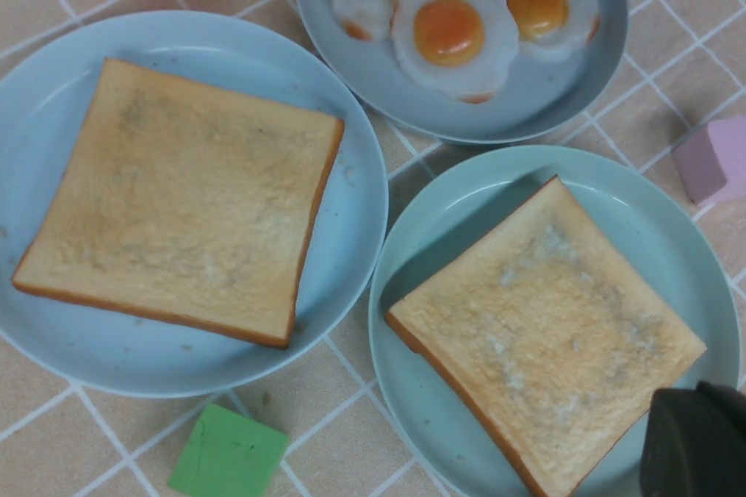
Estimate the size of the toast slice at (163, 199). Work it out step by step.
True span ≈ 11.5 cm
Edge pixels: (64, 174), (309, 237)
Apparent span = √((309 − 64)² + (237 − 174)²) = 253 px
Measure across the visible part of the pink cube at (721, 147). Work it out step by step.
True span ≈ 4.9 cm
Edge pixels: (711, 121), (740, 197)
Apparent span = √((740 − 711)² + (197 − 121)²) = 81 px
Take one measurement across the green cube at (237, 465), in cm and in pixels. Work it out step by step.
True span ≈ 3.6 cm
Edge pixels: (187, 442), (270, 481)
Apparent span = √((270 − 187)² + (481 − 442)²) = 92 px
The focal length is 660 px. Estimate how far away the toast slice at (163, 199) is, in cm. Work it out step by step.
Distance = focal length × true span ÷ apparent span = 660 × 11.5 ÷ 253 = 30.0 cm
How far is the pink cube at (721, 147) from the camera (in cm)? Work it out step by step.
Distance = focal length × true span ÷ apparent span = 660 × 4.9 ÷ 81 = 39.9 cm
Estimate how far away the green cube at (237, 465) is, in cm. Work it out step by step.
Distance = focal length × true span ÷ apparent span = 660 × 3.6 ÷ 92 = 25.8 cm
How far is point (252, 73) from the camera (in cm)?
35.0
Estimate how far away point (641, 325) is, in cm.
32.1
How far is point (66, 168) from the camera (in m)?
0.309
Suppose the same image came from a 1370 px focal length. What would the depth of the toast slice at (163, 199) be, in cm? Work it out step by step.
Distance = focal length × true span ÷ apparent span = 1370 × 11.5 ÷ 253 = 62.3 cm
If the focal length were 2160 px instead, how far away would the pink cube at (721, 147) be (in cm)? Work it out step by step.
Distance = focal length × true span ÷ apparent span = 2160 × 4.9 ÷ 81 = 130.7 cm
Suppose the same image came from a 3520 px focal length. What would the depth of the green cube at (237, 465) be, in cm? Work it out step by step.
Distance = focal length × true span ÷ apparent span = 3520 × 3.6 ÷ 92 = 137.7 cm
